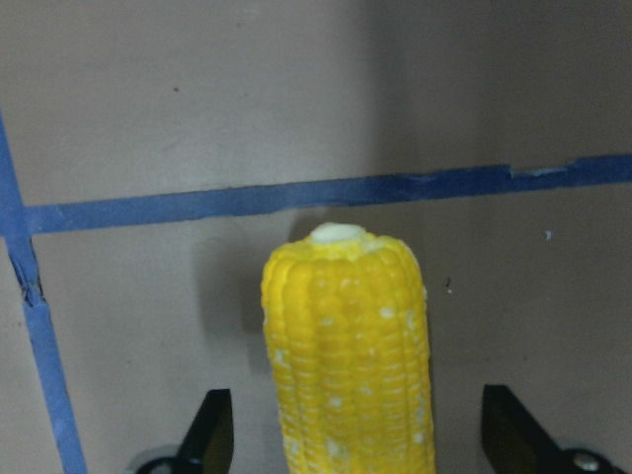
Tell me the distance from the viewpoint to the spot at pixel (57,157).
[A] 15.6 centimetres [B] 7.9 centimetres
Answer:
A
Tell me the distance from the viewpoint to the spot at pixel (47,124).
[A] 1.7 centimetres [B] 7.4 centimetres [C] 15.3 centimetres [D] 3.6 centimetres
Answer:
C
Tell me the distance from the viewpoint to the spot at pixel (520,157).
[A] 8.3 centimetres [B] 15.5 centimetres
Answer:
B
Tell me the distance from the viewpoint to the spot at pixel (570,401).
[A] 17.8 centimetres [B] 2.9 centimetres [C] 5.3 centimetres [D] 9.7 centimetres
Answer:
A
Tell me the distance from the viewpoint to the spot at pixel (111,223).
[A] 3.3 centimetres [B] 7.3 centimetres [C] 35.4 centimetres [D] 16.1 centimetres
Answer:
D
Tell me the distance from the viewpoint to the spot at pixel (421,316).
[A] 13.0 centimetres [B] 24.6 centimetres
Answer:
A
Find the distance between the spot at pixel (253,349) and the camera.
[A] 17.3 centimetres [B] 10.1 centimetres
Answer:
A
